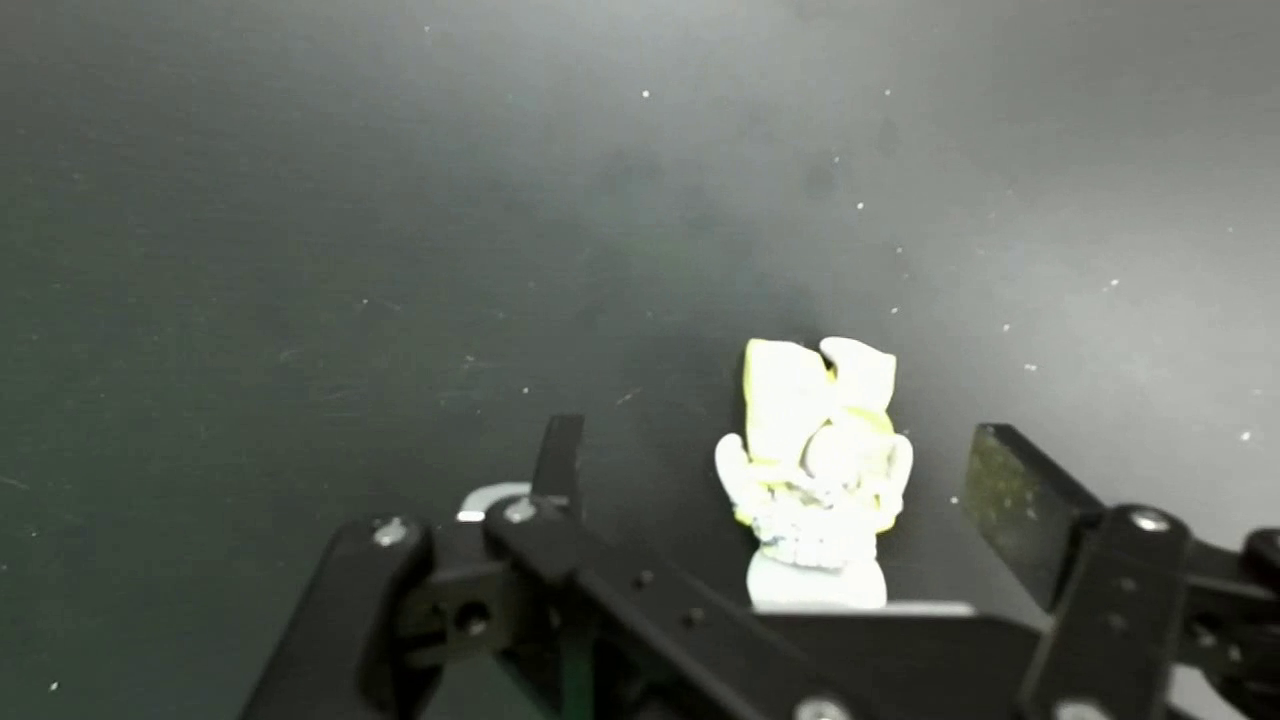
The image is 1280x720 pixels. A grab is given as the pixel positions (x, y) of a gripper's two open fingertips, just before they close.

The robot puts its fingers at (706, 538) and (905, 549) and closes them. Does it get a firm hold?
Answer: Yes

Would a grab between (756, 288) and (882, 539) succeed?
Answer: No

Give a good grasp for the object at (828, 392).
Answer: [[684, 455], [942, 457]]

